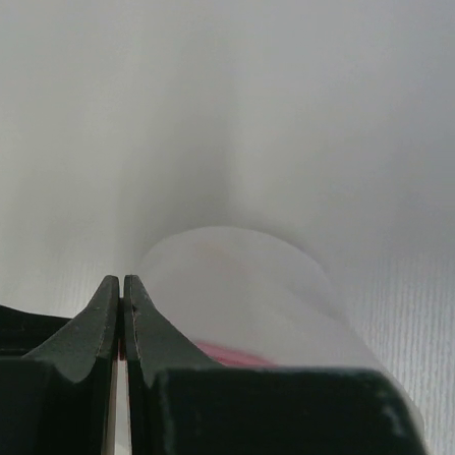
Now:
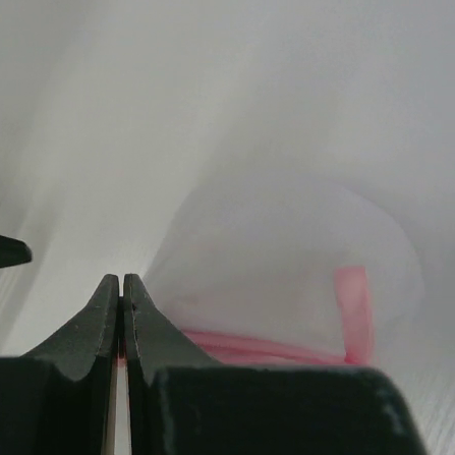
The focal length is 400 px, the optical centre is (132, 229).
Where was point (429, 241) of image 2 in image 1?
[261, 135]
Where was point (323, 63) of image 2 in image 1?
[141, 17]
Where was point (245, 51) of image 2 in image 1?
[77, 26]
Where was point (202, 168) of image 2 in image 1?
[70, 138]
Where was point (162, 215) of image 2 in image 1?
[48, 191]
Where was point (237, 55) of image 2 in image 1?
[71, 32]
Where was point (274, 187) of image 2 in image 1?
[133, 134]
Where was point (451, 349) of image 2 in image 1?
[301, 214]
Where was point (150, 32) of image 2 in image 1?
out of view
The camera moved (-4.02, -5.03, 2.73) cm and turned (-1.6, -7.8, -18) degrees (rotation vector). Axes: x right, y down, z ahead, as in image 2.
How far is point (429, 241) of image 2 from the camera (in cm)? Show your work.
In image 1: (261, 135)
Lens distortion: too large to triangulate
Depth by eye ~ 27.3 cm
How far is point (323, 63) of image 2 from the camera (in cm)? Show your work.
In image 1: (141, 17)
Lens distortion: small
Without the rotation = (141, 17) rotated by (1.6, 7.8, 18) degrees = (266, 20)
Disparity in x = 266 - 323 = -57 px
Pixels from centre = 266 - 132 = 134 px
Depth = (focal length * move right - pixels from centre * move ahead) / disparity = (400 * (-4.02) - 134 * 2.73) / (-57) = (-1608 - 365.82) / (-57) = -1973.82 / (-57) = 34.6 cm
